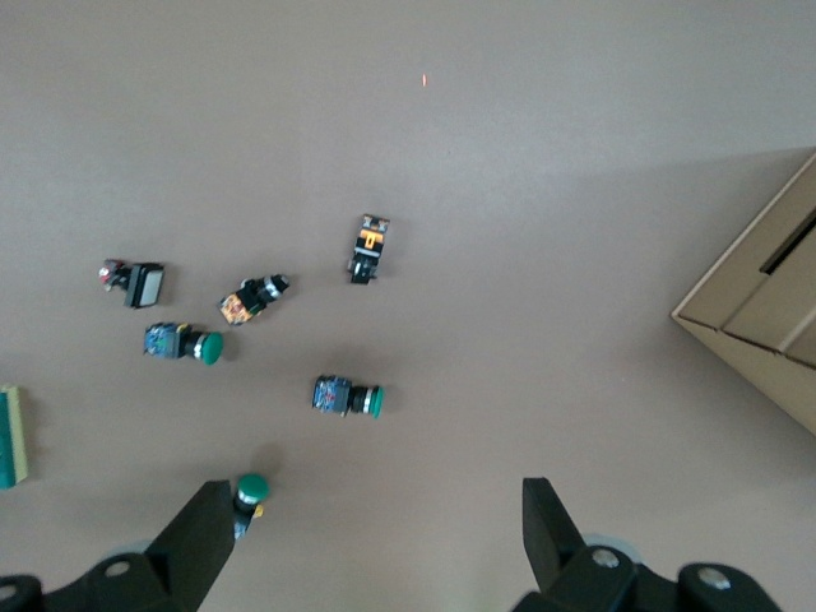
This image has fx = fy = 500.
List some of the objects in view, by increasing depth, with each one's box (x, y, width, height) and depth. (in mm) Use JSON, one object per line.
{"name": "cardboard box", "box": [672, 156, 144, 279], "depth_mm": 461}
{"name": "small bottle", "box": [219, 274, 72, 52], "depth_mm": 545}
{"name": "small bottle", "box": [144, 323, 79, 43], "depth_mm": 551}
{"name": "small bottle", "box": [312, 375, 72, 44], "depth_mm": 563}
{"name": "teal and yellow sponge", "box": [0, 386, 28, 104], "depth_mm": 577}
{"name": "small bottle", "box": [233, 473, 36, 68], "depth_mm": 588}

